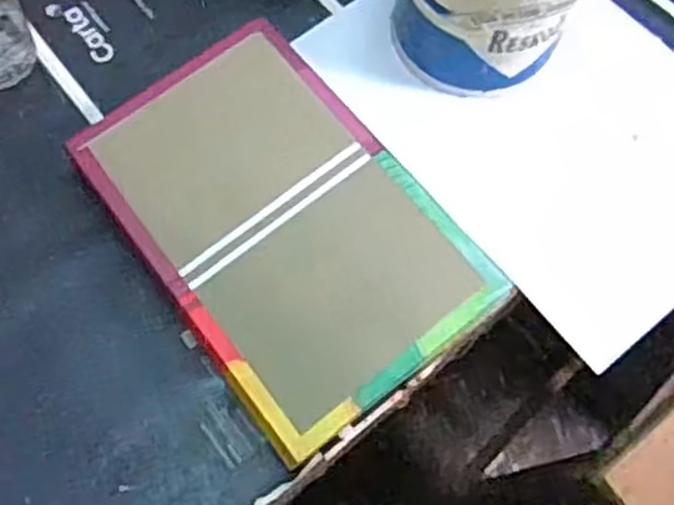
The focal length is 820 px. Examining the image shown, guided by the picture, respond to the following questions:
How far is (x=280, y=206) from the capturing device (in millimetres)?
791

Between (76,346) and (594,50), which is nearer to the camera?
(76,346)

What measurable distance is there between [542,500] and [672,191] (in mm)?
842

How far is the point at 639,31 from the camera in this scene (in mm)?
911

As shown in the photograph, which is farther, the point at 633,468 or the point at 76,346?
the point at 633,468

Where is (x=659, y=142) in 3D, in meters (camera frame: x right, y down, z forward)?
(0.335, -0.117, 0.882)

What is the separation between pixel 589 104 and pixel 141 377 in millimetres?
551

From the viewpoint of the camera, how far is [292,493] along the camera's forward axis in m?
0.720

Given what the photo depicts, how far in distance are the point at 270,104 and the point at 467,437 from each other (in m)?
0.953

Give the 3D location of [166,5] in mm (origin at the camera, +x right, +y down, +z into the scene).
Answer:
(-196, -283, 905)

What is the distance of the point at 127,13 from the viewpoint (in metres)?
0.904

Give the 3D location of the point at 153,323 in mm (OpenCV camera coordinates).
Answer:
(-175, 67, 777)

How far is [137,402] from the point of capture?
2.462 ft

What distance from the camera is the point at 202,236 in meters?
0.854

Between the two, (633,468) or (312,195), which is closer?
(312,195)

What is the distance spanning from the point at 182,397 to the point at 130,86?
342mm

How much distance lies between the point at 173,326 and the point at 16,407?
0.521ft

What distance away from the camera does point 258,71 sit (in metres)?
0.814

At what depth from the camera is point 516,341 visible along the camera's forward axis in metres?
1.589

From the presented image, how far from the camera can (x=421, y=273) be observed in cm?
90.8

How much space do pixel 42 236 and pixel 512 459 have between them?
3.457 ft
